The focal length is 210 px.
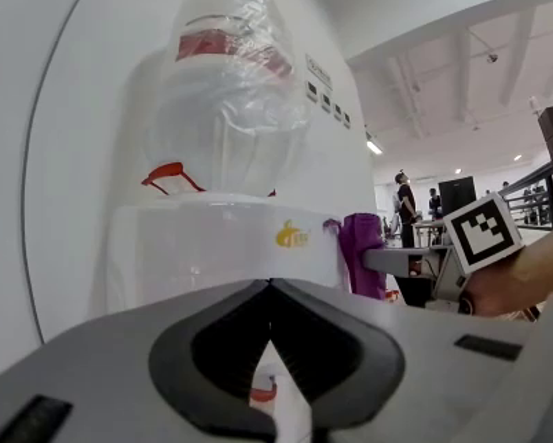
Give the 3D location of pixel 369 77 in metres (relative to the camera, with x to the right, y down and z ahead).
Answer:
(1.697, -2.451, 2.909)

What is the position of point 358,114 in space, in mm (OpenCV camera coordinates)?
(630, -776, 1359)

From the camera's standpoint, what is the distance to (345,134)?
3.699 ft

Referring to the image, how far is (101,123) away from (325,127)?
92.2 centimetres

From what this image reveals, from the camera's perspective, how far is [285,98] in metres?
0.274

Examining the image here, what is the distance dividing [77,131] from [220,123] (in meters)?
0.287

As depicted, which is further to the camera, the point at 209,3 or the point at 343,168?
the point at 343,168

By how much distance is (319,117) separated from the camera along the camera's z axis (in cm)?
90.0

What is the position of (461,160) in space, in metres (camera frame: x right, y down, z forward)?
(5.241, -1.429, 4.571)

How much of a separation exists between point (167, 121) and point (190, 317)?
0.841 ft

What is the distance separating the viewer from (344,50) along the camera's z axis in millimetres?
1368

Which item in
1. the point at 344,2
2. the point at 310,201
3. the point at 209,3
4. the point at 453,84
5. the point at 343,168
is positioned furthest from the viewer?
the point at 453,84

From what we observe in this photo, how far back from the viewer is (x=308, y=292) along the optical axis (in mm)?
100

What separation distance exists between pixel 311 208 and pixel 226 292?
2.338 ft

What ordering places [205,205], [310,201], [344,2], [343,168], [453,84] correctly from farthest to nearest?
[453,84] > [344,2] > [343,168] > [310,201] > [205,205]

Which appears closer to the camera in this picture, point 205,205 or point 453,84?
point 205,205

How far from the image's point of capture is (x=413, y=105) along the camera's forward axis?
3591 millimetres

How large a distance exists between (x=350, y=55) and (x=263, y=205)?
1.893 meters

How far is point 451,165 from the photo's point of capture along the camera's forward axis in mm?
4785

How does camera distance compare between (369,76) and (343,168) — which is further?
(369,76)

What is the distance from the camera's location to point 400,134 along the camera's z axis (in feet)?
16.399

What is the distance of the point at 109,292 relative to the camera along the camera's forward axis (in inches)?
10.82

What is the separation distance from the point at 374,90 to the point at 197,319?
4.456 meters
